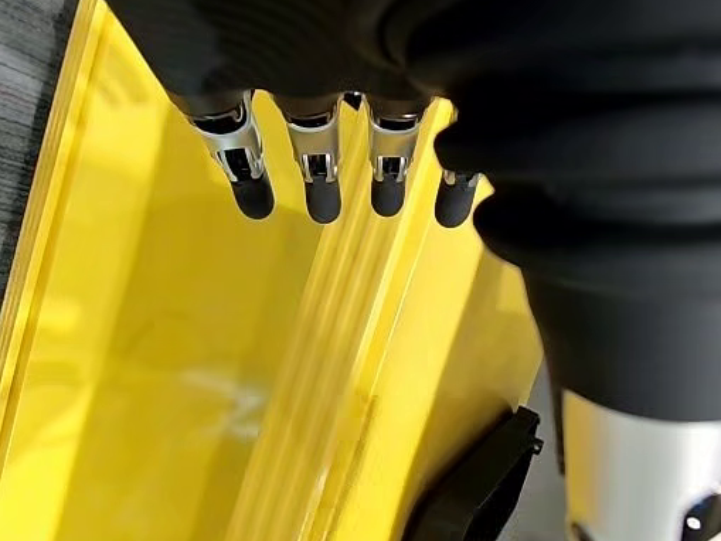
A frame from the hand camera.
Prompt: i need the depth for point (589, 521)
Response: 2.8 in

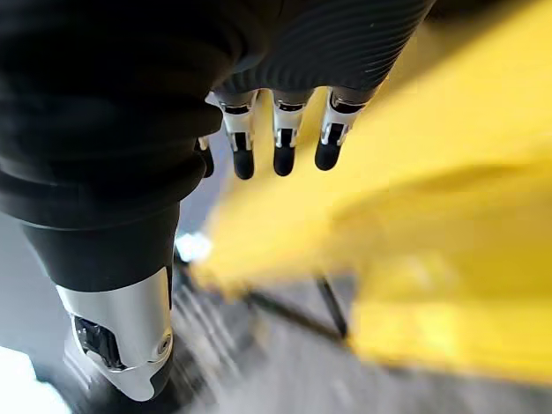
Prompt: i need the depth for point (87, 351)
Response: 3.0 in

